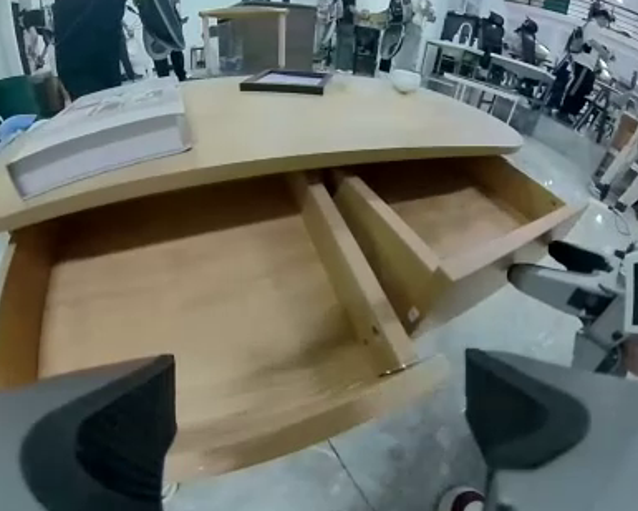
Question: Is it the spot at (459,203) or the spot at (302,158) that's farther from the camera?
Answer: the spot at (459,203)

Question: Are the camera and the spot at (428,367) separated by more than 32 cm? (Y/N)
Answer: N

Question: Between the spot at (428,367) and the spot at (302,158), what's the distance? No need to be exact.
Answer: about 19 cm

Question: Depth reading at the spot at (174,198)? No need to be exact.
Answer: about 31 cm

